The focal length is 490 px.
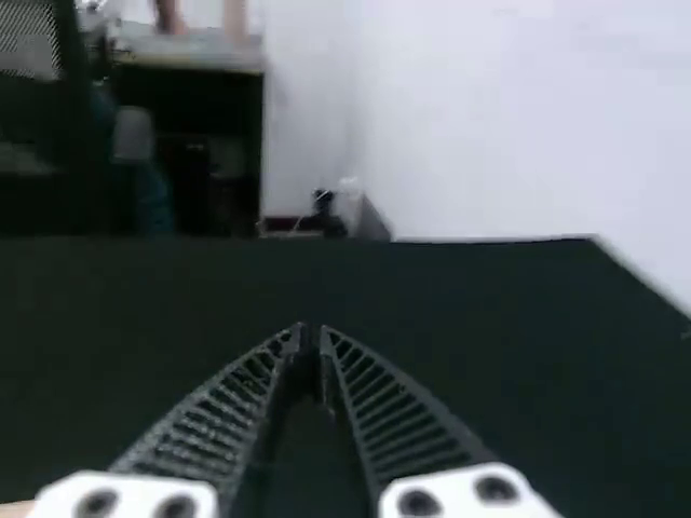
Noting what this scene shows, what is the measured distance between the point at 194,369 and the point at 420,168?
0.944 m

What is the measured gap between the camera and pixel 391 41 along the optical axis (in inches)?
53.39

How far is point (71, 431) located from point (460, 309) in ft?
1.031

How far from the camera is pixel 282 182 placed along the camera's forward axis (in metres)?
1.940

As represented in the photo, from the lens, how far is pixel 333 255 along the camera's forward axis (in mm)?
498

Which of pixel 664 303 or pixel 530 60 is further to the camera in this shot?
pixel 530 60

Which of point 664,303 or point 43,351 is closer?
point 43,351

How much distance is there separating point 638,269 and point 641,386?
0.244 meters

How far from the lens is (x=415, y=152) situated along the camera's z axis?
4.026 ft

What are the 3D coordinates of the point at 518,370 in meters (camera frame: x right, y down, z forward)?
(0.141, 0.093, 0.386)

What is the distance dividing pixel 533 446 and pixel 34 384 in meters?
0.337

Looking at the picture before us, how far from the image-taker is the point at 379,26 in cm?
144.3

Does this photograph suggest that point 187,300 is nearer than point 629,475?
No

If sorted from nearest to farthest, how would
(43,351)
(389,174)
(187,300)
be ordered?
(43,351) < (187,300) < (389,174)

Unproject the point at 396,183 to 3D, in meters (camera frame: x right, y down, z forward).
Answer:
(0.159, -0.188, 1.355)

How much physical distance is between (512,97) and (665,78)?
11.76 inches

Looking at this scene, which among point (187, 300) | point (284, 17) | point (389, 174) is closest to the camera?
point (187, 300)

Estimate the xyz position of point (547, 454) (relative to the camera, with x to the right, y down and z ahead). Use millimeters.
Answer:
(137, 133, 324)

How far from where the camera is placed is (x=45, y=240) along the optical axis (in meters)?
0.470

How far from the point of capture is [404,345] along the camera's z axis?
396 millimetres

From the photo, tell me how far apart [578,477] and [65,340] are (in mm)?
367

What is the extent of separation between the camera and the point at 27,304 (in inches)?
15.49

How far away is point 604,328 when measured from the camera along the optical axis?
1.445ft
